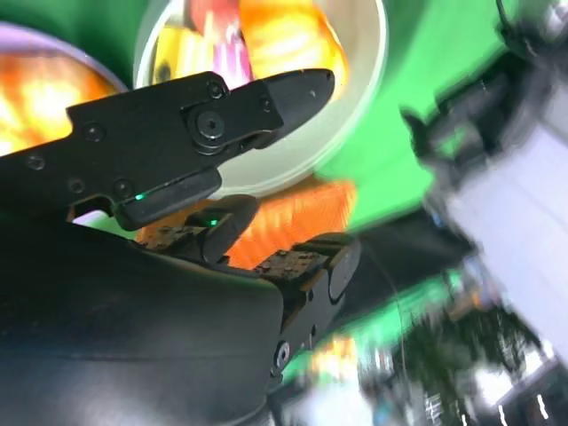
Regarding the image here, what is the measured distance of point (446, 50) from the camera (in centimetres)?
45.0

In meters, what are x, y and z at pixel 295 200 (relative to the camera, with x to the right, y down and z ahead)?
(0.007, -0.013, 0.377)

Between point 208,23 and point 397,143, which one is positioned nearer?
point 208,23

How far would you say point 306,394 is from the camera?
1.034 metres

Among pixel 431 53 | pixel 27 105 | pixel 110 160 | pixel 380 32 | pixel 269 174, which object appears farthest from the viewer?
pixel 431 53

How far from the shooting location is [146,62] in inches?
9.61

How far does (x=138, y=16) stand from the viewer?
0.248m

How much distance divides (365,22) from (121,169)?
0.949ft

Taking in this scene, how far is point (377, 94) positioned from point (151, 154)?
419 mm

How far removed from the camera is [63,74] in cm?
23.6

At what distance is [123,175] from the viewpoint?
71 mm

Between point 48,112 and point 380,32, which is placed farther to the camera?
point 380,32

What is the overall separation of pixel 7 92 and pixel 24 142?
0.110 feet

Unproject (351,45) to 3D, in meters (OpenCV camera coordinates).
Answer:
(0.057, -0.155, 0.318)

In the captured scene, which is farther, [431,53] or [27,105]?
[431,53]

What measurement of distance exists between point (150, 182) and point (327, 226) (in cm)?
42.9

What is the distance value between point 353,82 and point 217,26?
138 millimetres

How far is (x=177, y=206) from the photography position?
8.1 centimetres

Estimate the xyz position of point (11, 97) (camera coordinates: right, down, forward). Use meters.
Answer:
(-0.184, -0.077, 0.226)

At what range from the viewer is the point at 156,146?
0.075 meters

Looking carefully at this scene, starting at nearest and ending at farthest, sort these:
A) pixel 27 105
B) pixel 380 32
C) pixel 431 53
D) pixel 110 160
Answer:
pixel 110 160 < pixel 27 105 < pixel 380 32 < pixel 431 53

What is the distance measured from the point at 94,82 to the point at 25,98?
44 mm

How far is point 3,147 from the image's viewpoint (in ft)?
0.777
